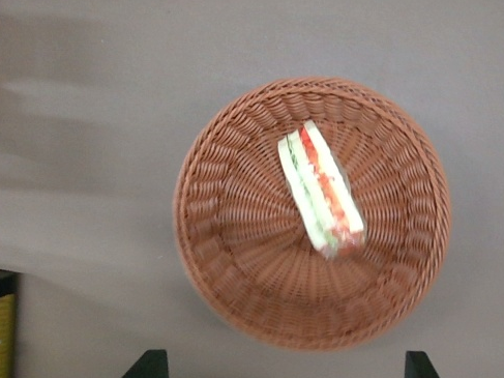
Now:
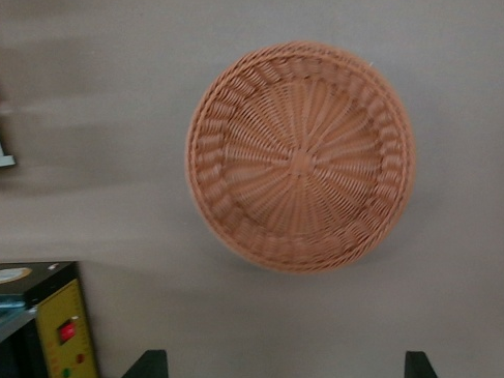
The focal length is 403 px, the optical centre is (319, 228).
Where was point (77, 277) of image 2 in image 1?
[14, 292]
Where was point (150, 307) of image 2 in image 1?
[93, 346]
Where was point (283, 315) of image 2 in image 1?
out of view
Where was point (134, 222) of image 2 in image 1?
[100, 242]
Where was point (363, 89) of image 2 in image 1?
[403, 149]
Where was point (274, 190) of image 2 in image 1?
[274, 241]
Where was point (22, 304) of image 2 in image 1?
out of view
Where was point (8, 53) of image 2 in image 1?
[5, 20]
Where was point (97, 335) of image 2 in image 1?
[20, 366]
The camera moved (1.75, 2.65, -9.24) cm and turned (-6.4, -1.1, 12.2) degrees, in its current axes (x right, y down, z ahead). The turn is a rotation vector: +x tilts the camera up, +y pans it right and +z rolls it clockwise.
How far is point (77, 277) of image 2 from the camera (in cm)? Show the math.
In image 1: (14, 292)
Lens distortion: small
With the camera's turn undone = (14, 292) rotated by (6.4, 1.1, -12.2) degrees = (47, 306)
Shift in x = 47 − 77 = -30 px
Pixels from centre = 47 − 319 = -272 px
Depth = (focal length × move right − pixels from centre × move ahead) ÷ shift = (403 × 1.75 − (-272) × (-9.24)) ÷ (-30) = (705.25 − 2513.28) ÷ (-30) = -1808.03 ÷ (-30) = 60.3 cm
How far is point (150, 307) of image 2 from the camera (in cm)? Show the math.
In image 1: (93, 346)
Lens distortion: small
With the camera's turn undone = (93, 346) rotated by (6.4, 1.1, -12.2) degrees = (134, 340)
Shift in y = 340 − 307 = 33 px
Pixels from centre = 340 − 228 = 112 px
Depth = (focal length × move down − pixels from centre × move ahead) ÷ shift = (403 × 2.65 − 112 × (-9.24)) ÷ 33 = (1067.95 − (-1034.88)) ÷ 33 = 2102.83 ÷ 33 = 63.7 cm
